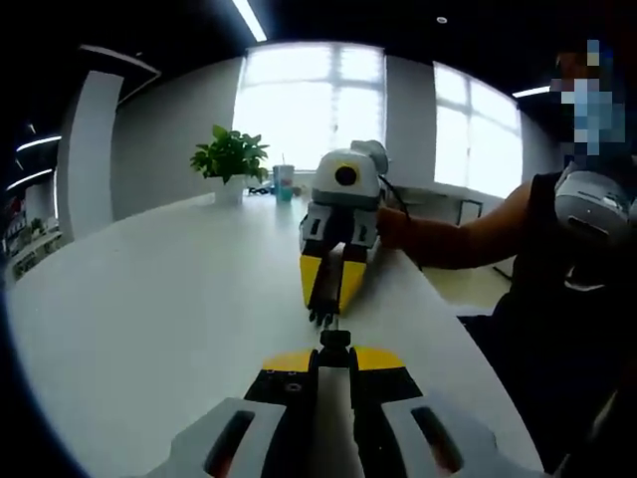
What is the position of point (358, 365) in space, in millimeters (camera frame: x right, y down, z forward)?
(13, 50, 82)

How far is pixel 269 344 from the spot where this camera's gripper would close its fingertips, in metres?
0.05

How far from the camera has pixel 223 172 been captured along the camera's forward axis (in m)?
0.72

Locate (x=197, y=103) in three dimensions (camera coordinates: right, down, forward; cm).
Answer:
(-161.5, -183.4, 174.2)

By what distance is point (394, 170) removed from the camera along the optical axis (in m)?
2.17

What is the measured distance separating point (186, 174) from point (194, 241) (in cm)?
244.7

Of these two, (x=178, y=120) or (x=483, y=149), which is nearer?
(x=178, y=120)

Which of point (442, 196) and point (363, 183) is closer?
point (363, 183)

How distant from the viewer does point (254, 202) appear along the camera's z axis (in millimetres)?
862

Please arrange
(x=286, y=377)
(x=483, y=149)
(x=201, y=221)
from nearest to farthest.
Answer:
(x=286, y=377)
(x=201, y=221)
(x=483, y=149)

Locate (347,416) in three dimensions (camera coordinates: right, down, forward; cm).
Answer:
(1.1, 9.4, 9.4)

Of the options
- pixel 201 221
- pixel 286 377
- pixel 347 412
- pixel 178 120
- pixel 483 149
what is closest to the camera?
pixel 286 377

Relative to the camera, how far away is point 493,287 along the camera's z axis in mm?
1813

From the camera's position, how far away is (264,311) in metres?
0.19

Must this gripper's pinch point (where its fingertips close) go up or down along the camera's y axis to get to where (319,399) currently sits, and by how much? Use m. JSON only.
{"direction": "down", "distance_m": 0.039}

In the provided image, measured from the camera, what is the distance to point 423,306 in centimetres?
20.0

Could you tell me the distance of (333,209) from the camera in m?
0.25

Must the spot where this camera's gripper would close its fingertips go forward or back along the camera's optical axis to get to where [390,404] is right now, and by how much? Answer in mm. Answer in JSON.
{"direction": "back", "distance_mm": 72}

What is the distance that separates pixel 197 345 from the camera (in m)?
0.13

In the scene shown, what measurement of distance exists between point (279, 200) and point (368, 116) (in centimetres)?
188.9

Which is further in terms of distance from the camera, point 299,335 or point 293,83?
point 293,83

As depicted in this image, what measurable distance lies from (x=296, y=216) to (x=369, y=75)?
94.30 inches

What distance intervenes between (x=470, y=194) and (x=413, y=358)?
9.636ft

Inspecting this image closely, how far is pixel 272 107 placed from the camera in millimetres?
1947

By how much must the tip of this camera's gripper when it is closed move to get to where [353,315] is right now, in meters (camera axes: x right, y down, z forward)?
(0.026, 0.008, 0.065)

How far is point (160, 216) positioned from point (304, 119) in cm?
195.7

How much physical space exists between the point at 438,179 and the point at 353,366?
2714mm
